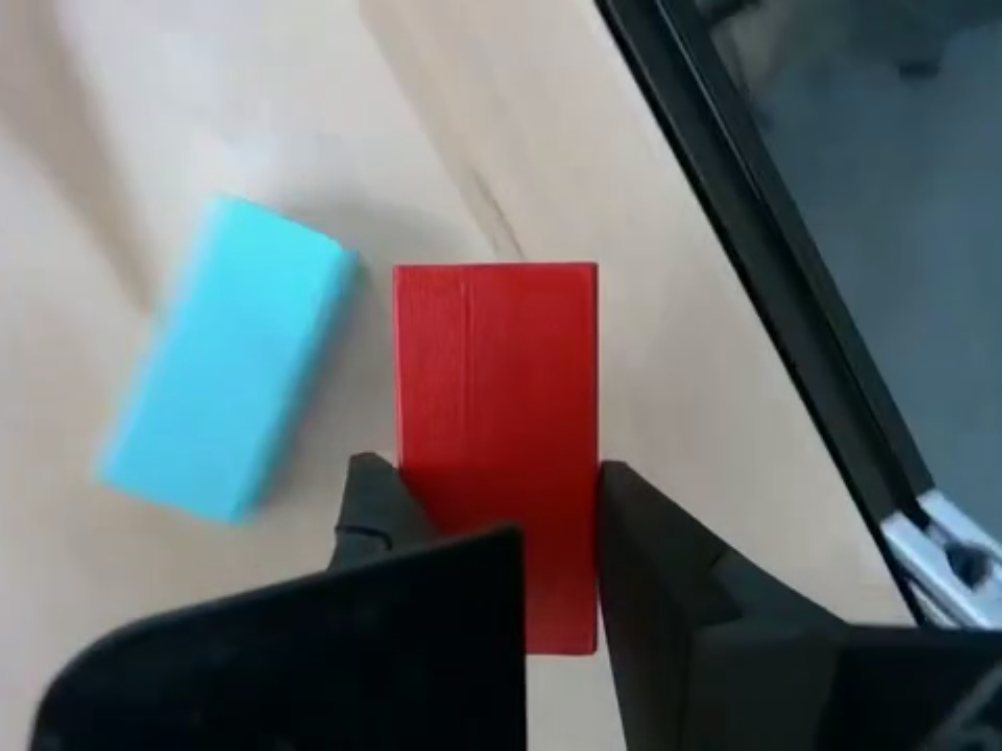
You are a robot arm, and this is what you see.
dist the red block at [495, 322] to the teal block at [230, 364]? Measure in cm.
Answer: 6.6
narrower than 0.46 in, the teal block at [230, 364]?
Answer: no
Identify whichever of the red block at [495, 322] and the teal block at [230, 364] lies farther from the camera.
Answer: teal block
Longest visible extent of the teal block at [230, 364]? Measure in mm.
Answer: 60
